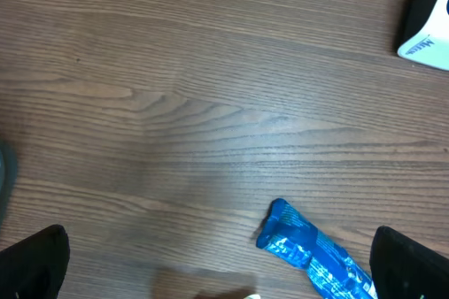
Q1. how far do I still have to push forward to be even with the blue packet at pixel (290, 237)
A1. 16.3 centimetres

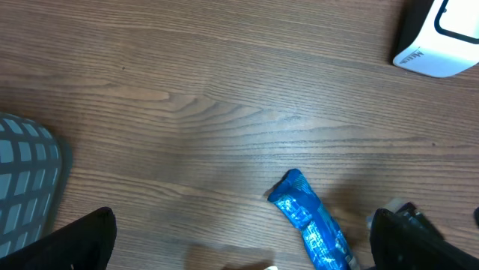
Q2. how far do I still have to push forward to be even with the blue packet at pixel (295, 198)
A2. 17.4 centimetres

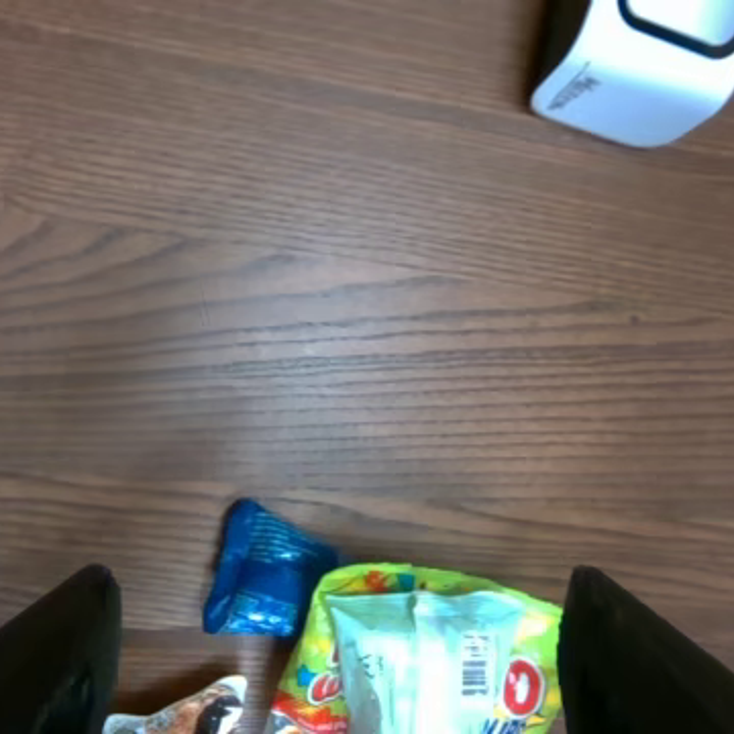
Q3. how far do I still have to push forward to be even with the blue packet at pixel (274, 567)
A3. 16.7 centimetres

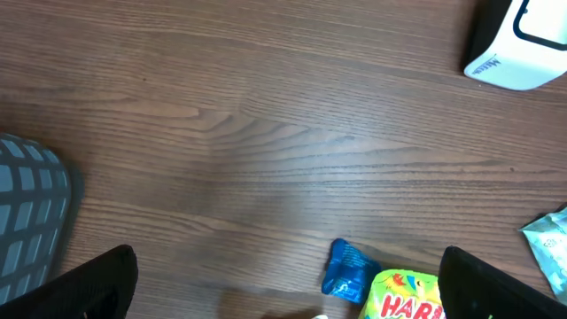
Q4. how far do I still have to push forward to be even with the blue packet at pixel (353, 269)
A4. 15.7 centimetres

